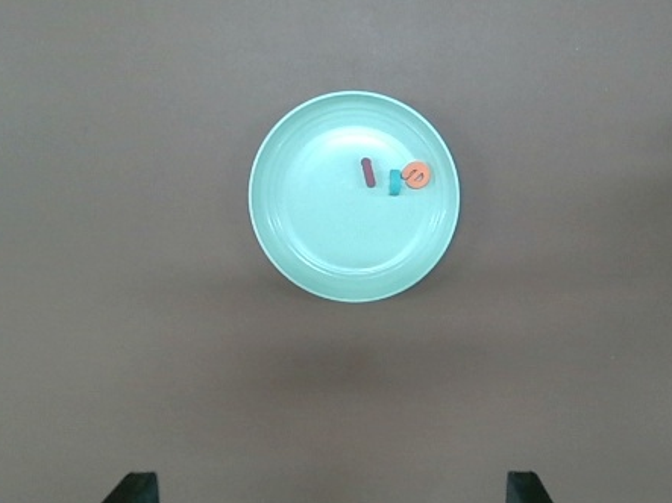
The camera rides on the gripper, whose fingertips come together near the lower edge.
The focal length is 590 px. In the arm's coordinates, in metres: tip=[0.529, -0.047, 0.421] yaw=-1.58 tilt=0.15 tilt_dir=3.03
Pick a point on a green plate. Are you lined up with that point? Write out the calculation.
Green plate: at (352, 241)
Going straight down, the gripper lands at: (366, 226)
Gap right in the image ~ -0.014 m
Gap up in the image ~ -0.014 m
Image right, in the arm's axes = (cos(yaw), sin(yaw)) = (cos(-1.58), sin(-1.58)) = (-0.009, -1.000)
Image up, in the arm's axes = (-sin(yaw), cos(yaw)) = (1.000, -0.009)
Move = gap right * image right + gap up * image up = -0.014 * (-0.009, -1.000) + (-0.014) * (1.000, -0.009) = (-0.014, 0.014) m
Target = tip + move = (0.529, -0.047) + (-0.014, 0.014) = (0.515, -0.033) m
Length of the move = sqrt((-0.014)**2 + 0.014**2) = 0.01980 m
Lined up (within 0.02 m)? 0.01980 < 0.02, so yes
